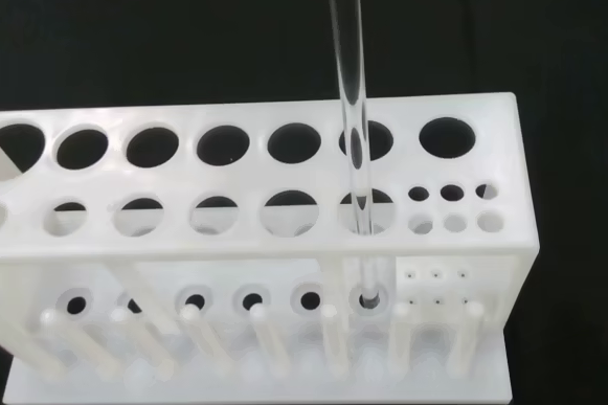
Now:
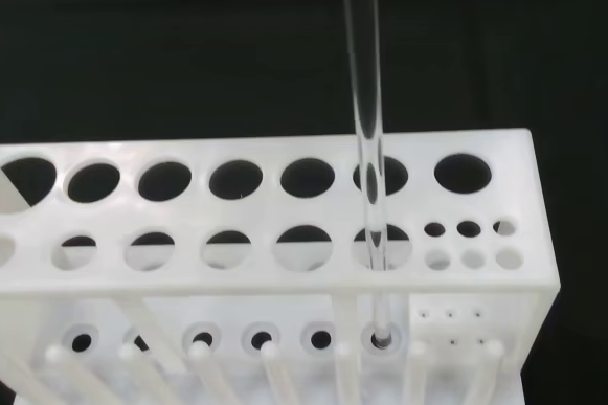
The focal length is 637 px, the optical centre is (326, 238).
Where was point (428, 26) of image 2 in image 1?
out of view
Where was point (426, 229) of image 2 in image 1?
[410, 194]
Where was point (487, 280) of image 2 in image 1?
[468, 243]
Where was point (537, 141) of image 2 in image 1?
[524, 103]
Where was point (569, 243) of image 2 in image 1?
[554, 204]
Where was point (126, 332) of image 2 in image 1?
[118, 295]
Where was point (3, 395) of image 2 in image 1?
[1, 357]
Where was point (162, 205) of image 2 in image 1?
[150, 171]
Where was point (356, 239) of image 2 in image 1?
[342, 202]
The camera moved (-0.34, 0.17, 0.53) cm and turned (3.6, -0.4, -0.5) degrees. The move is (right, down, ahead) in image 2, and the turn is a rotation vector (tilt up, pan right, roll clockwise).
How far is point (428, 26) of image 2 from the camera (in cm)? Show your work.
Same point in image 1: out of view, so can't triangulate
Depth ≈ 42.5 cm
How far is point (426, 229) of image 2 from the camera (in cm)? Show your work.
Same point in image 1: (410, 194)
Lens distortion: small
Without the rotation = (410, 194) rotated by (-3.6, 0.4, 0.5) degrees = (415, 235)
Parallax in x = 415 - 426 = -11 px
Pixels from centre = 415 - 326 = 89 px
Depth = (focal length · move right - pixels from centre · move ahead) / parallax = (637 · (-0.34) - 89 · 0.53) / (-11) = (-216.58 - 47.17) / (-11) = -263.75 / (-11) = 24.0 cm
